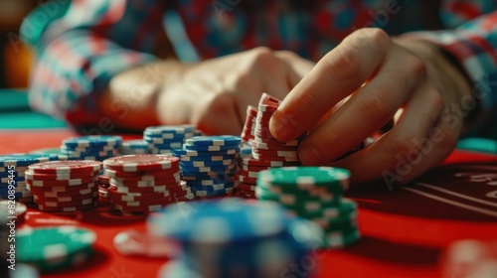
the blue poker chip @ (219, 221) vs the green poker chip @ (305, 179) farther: the green poker chip
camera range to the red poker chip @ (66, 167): 38.6 centimetres
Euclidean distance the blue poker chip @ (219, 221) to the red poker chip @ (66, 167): 15.3 centimetres
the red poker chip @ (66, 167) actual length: 3.5 centimetres
